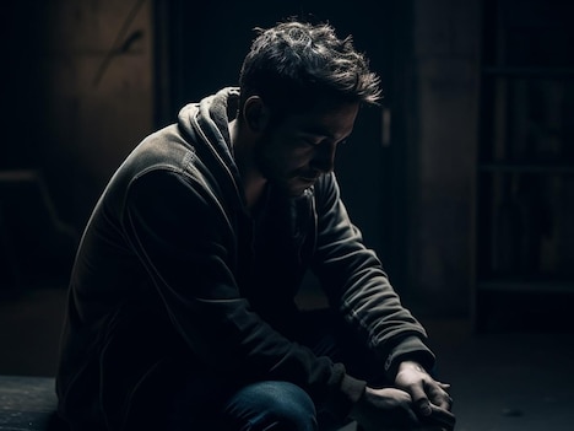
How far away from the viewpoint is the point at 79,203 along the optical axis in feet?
20.7

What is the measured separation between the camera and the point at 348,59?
2349 mm

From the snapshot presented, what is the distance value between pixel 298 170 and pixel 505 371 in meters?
2.33

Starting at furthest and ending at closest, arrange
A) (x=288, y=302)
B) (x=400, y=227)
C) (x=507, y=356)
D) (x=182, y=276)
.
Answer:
(x=400, y=227)
(x=507, y=356)
(x=288, y=302)
(x=182, y=276)

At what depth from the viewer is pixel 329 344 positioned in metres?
2.67

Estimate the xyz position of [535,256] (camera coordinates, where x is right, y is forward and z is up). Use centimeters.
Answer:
(129, 541, -21)

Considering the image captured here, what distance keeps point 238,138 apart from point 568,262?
3.31 metres

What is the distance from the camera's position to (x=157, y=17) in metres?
5.99

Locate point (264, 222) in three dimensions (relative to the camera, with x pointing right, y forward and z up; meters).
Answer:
(-0.06, 2.62, -0.02)

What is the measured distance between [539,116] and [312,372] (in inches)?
133

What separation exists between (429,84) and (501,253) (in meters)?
0.96

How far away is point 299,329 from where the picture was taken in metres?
2.68

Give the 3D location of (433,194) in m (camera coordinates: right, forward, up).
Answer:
(0.78, 5.52, 0.11)

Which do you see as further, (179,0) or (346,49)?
(179,0)

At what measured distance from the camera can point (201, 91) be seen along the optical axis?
20.0ft

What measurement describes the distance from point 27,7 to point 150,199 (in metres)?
4.37

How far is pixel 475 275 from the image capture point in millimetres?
5074

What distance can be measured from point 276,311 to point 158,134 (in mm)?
560

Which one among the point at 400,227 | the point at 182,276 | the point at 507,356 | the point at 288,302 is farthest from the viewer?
the point at 400,227

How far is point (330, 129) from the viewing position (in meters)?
2.36

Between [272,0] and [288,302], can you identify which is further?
[272,0]

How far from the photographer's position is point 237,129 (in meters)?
2.49

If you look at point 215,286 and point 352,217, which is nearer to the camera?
point 215,286
